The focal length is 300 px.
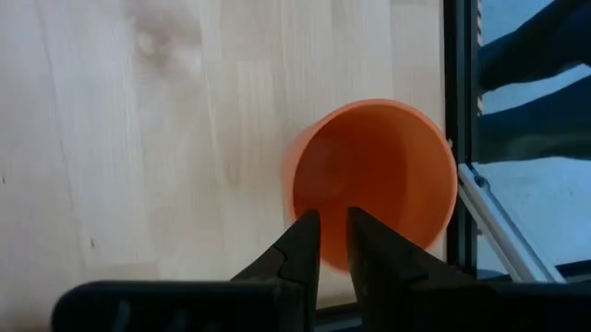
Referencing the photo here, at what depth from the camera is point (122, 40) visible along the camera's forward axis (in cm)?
19.3

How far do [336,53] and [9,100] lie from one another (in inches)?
8.57

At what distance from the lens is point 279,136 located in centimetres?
22.5

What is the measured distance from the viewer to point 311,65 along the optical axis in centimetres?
22.6

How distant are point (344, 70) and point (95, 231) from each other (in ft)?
0.701

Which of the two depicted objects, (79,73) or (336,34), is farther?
(336,34)

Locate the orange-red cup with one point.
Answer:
(373,180)

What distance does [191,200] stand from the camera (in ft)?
0.706

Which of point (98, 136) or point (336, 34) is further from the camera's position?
point (336, 34)

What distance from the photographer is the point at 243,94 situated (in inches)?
8.48

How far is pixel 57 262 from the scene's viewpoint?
0.653ft

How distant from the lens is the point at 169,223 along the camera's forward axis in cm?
21.3

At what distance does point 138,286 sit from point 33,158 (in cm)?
21.6

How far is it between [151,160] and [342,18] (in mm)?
175

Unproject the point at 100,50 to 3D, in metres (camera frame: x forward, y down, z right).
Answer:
(0.190, -0.076, -0.127)

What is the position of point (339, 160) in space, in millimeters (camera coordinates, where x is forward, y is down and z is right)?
(212, -6, 29)

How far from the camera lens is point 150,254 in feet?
0.698
